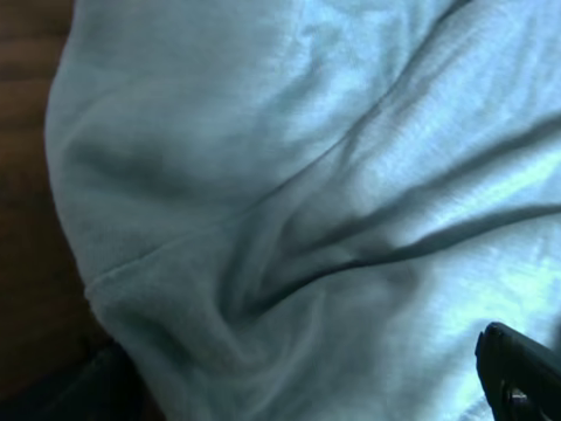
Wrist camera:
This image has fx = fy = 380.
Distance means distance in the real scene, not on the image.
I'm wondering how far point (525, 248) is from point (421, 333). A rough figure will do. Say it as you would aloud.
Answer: six centimetres
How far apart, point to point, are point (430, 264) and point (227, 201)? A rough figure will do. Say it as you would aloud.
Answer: seven centimetres
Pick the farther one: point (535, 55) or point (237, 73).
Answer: point (535, 55)
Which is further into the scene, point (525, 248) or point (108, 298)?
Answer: point (525, 248)
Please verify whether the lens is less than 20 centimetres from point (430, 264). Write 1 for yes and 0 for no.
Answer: 1
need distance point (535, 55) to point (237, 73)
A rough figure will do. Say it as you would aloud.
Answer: fourteen centimetres
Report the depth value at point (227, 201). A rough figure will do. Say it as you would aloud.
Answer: eleven centimetres
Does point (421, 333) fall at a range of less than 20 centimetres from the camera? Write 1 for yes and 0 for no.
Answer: 1
